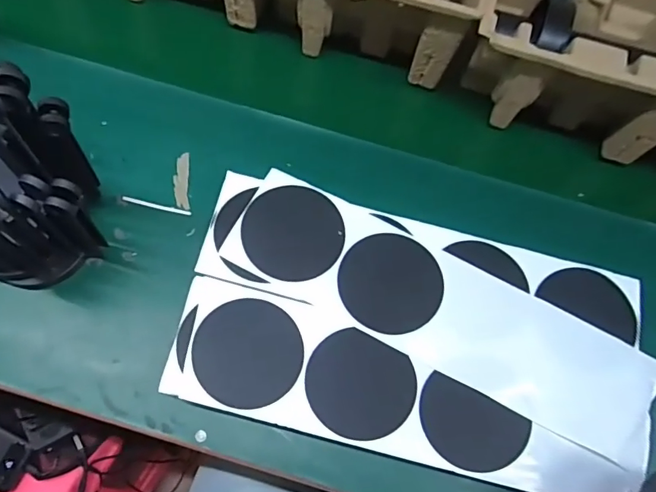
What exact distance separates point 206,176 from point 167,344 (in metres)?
0.179

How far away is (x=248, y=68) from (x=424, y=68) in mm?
218

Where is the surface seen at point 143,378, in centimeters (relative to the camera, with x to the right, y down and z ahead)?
(-16.4, 11.8, 39.5)

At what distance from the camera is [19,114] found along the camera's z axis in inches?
13.14

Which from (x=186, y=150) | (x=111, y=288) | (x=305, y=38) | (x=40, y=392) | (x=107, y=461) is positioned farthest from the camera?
(x=107, y=461)

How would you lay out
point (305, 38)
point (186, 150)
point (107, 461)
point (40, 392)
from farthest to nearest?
point (107, 461)
point (305, 38)
point (186, 150)
point (40, 392)

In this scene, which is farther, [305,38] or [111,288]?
[305,38]

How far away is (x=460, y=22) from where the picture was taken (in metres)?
0.497

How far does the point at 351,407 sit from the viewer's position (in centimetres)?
39.0

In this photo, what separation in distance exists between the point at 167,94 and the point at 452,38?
11.89 inches

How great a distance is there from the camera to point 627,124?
0.532 metres

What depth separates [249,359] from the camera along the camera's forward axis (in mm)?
395

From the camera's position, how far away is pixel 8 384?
38.0cm

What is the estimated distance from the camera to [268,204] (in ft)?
1.473

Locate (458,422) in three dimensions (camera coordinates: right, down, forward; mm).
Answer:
(109, 151, 395)

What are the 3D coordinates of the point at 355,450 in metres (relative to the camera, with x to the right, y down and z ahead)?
(0.023, 0.172, 0.381)

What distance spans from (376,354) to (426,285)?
7.9 centimetres

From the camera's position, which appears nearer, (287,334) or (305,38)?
(287,334)

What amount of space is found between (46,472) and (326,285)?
0.481 m

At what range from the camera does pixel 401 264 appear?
17.27 inches

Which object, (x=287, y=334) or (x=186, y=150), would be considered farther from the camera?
(x=186, y=150)

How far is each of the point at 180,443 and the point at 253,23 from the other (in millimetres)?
458

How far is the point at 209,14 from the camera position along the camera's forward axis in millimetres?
598
